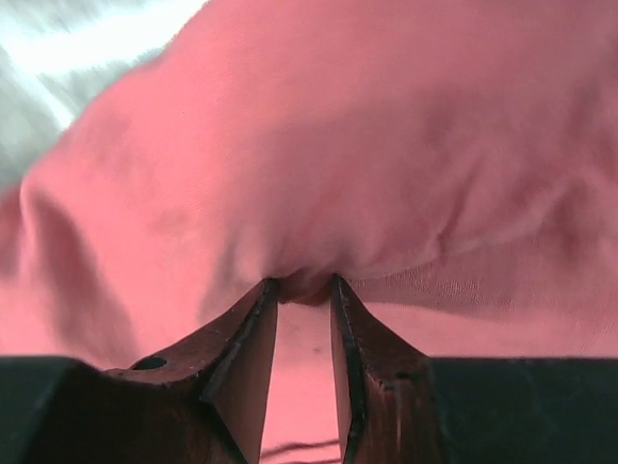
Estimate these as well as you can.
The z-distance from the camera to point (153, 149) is 13.6 centimeters.
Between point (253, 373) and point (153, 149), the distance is 7.9 centimeters.
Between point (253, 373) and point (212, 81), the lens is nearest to point (253, 373).
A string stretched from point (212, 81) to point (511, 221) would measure 10.5 centimeters.
